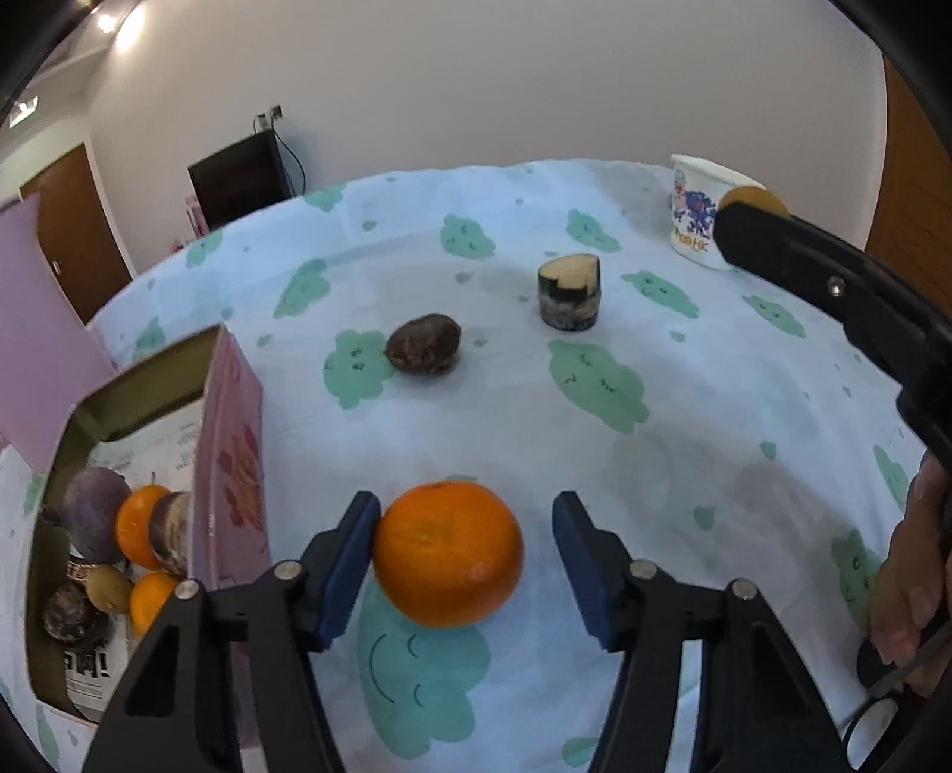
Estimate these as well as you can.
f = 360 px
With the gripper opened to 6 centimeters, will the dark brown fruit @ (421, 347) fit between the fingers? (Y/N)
Y

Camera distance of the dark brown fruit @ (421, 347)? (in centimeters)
The depth is 17.2 centimeters.

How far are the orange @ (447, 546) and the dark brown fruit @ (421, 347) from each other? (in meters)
About 0.105 meters.

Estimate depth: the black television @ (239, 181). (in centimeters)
127.0 centimeters.

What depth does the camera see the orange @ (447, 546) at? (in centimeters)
Depth: 9.2 centimeters.

